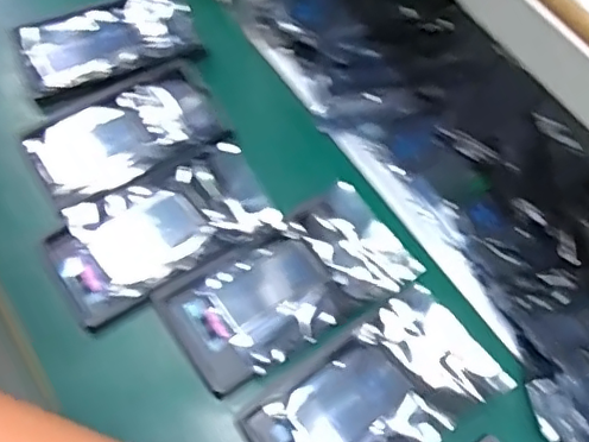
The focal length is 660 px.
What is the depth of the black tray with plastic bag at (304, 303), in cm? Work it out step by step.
Endpoints: (184, 354), (387, 227)
Actual size ~ 17.9 cm
Size in the image = sqrt((387 - 184)**2 + (354 - 227)**2) = 239 px
Distance = focal length * actual size / size in the image = 660 * 17.9 / 239 = 49.4 cm
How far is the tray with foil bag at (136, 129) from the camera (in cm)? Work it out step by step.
Endpoints: (36, 172), (206, 90)
Actual size ~ 15.9 cm
Size in the image = sqrt((206 - 36)**2 + (172 - 90)**2) = 189 px
Distance = focal length * actual size / size in the image = 660 * 15.9 / 189 = 55.5 cm
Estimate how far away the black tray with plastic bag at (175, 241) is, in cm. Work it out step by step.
Endpoints: (60, 281), (254, 172)
Actual size ~ 17.4 cm
Size in the image = sqrt((254 - 60)**2 + (281 - 172)**2) = 223 px
Distance = focal length * actual size / size in the image = 660 * 17.4 / 223 = 51.5 cm
